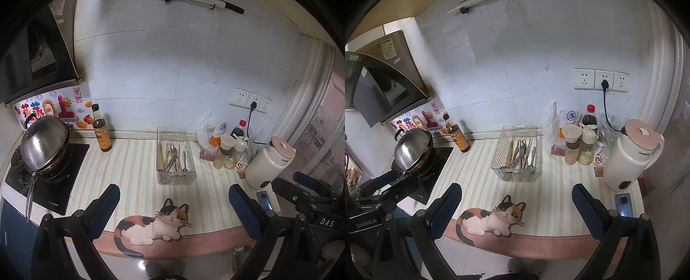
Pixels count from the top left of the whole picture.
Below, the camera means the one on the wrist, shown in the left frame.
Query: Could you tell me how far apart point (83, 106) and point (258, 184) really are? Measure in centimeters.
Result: About 90.8 cm.
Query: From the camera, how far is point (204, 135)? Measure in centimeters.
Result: About 57.5 cm.
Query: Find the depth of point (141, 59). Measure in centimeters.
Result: About 40.2 cm.
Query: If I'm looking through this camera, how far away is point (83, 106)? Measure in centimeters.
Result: About 51.4 cm.
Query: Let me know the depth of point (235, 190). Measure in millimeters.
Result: About 100 mm.
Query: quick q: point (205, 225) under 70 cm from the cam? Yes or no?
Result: Yes.
